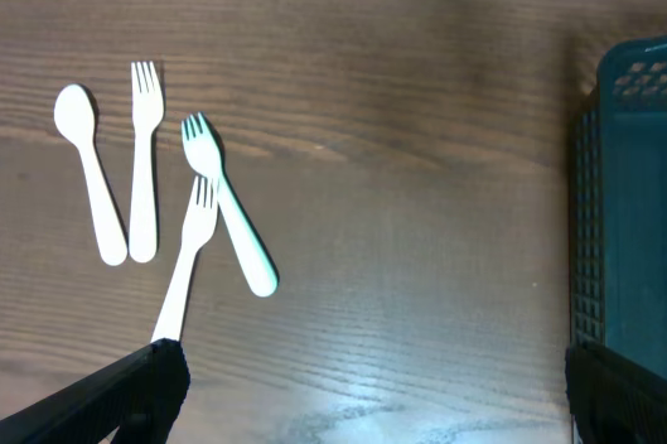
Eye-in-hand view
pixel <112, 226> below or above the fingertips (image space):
above
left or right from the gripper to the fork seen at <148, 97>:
left
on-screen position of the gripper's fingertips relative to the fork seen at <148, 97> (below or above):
below
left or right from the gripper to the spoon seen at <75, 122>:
left
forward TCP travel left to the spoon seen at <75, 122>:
27.5 centimetres
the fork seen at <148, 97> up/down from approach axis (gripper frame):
up by 1.3 centimetres
